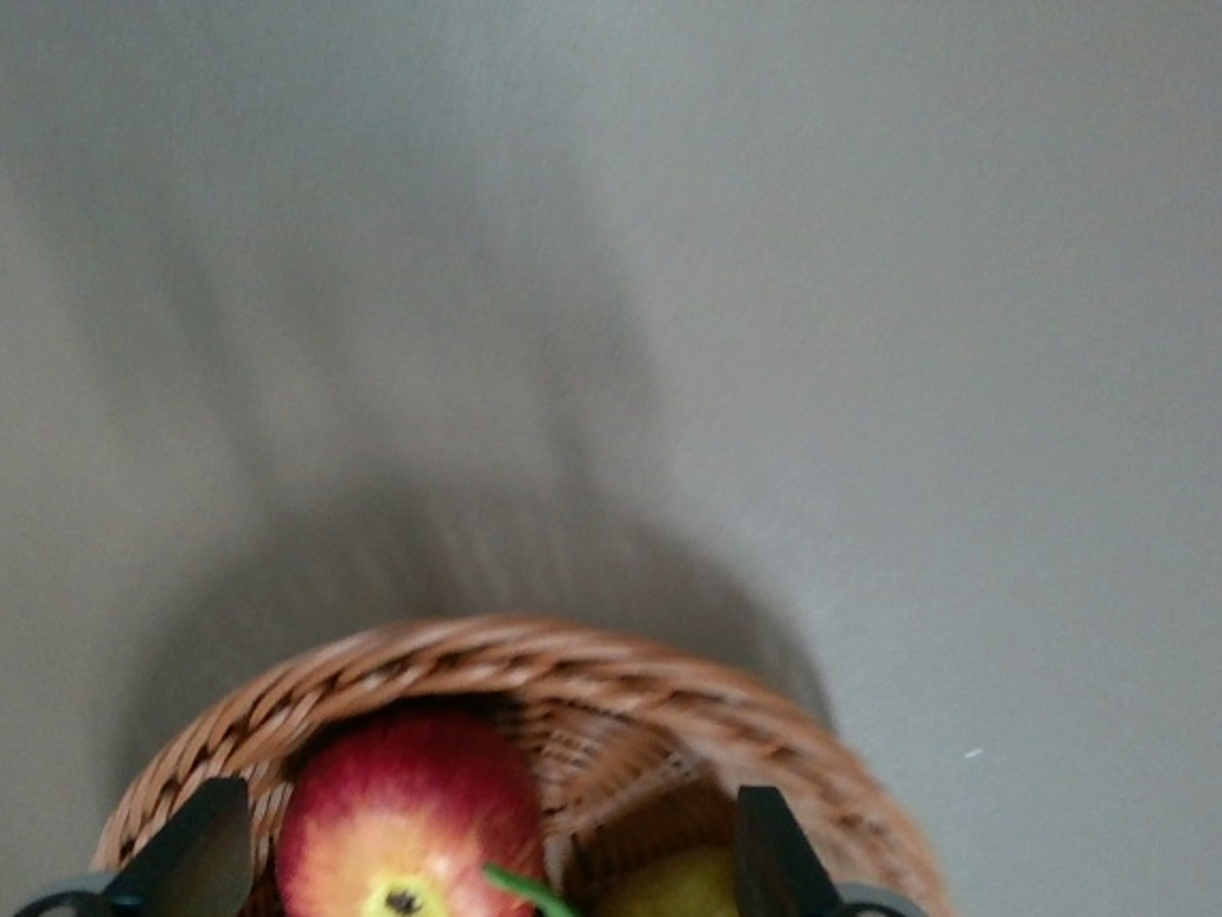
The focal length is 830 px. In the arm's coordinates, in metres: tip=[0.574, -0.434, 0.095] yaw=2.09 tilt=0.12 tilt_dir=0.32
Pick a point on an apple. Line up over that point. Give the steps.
Apple: pixel (419, 798)
Where the gripper would land: (514, 700)
Offset right in the picture ≈ -0.021 m
Offset up in the picture ≈ -0.008 m
Picture right, in the arm's axes = (cos(yaw), sin(yaw)) = (cos(2.09), sin(2.09)) = (-0.496, 0.868)
Picture up, in the arm's axes = (-sin(yaw), cos(yaw)) = (-0.868, -0.496)
Move = offset right × picture right + offset up × picture up = -0.021 × (-0.496, 0.868) + (-0.008) × (-0.868, -0.496) = (0.017, -0.014) m
Goal = tip + move = (0.574, -0.434) + (0.017, -0.014) = (0.591, -0.448) m
Distance to move = √(0.017² + (-0.014)²) = 0.022 m
Already lined up (within 0.02 m)? 0.022 ≥ 0.02, so no
